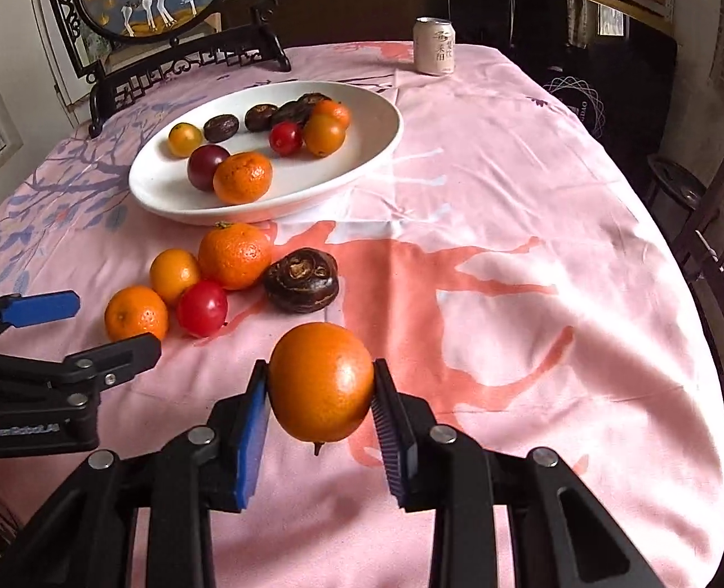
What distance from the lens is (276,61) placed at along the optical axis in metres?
0.542

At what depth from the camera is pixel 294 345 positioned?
0.108 meters

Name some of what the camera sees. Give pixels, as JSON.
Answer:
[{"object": "white plate", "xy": [373, 151]}]

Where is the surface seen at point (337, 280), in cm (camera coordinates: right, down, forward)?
(-1.4, -0.7, 19.4)

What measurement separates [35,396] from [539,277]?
25.0cm

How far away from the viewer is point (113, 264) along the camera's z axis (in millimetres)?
226

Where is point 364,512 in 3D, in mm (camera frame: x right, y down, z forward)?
(4, 90, 122)

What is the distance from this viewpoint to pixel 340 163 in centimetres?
27.8

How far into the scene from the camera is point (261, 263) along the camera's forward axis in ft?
0.635

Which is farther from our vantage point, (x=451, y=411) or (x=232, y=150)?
(x=232, y=150)

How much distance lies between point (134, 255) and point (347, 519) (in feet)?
0.788

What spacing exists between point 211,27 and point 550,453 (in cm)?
147.9

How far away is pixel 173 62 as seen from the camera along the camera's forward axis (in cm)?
46.2

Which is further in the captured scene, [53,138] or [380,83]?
[53,138]

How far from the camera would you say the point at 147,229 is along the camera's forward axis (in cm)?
24.9

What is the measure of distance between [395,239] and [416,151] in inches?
4.82

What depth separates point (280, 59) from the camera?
493mm

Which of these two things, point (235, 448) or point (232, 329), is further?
point (232, 329)
